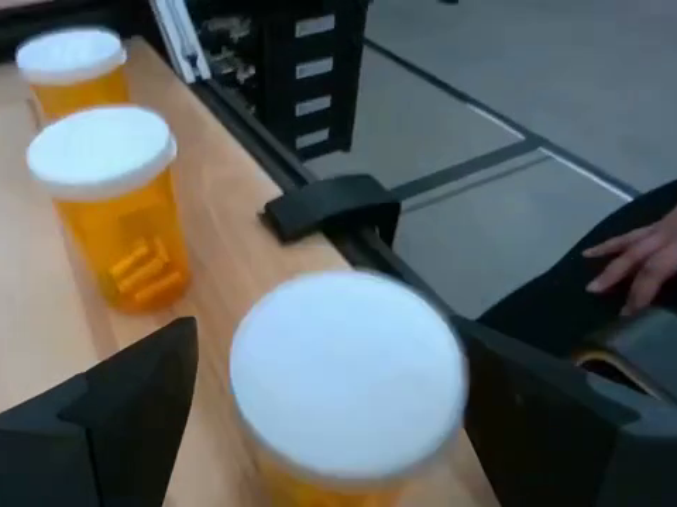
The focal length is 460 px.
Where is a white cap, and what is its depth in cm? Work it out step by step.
Pixel: (349, 365)
Endpoints: (230, 376), (466, 376)
Size in the image = 466 − 230 = 236 px
True size ≈ 4.2 cm
Depth = focal length × true size ÷ size in the image = 460 × 4.2 ÷ 236 = 8.2 cm
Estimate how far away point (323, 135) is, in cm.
54.4
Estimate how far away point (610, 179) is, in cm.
142.5
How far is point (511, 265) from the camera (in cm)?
116.5
